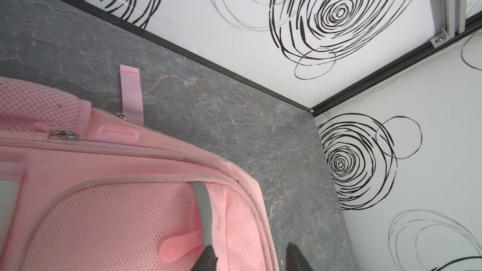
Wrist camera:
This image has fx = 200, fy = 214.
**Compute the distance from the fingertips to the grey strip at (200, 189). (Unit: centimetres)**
8.0 centimeters

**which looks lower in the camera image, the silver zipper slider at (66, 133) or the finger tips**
the finger tips

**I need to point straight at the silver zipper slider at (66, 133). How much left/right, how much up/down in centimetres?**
left 14.9 centimeters, then up 2.2 centimeters

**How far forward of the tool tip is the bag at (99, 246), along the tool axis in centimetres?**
2.2 centimeters

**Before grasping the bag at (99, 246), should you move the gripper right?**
nope

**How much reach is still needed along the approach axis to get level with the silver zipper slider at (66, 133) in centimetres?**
8.5 centimeters

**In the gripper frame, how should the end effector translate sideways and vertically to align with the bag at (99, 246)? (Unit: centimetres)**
left 9.5 centimeters, then down 2.2 centimeters

